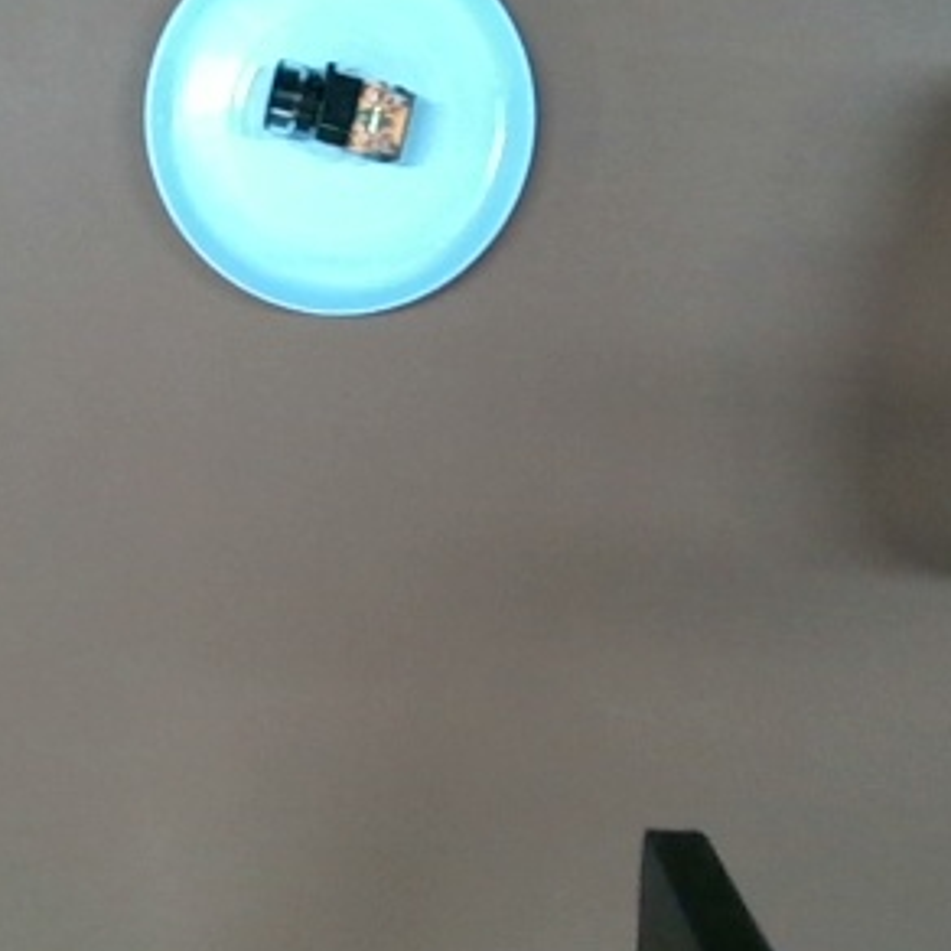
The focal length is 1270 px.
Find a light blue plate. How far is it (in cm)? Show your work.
Location: (320, 229)
Opposite edges: (148, 117), (535, 117)
Size in the image = 535 - 148 = 387 px
Actual size: about 18.5 cm
Distance from the camera = focal length * actual size / size in the image = 1270 * 18.5 / 387 = 60.7 cm
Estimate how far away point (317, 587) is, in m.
0.659
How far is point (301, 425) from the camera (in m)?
0.644
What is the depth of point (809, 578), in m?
0.652
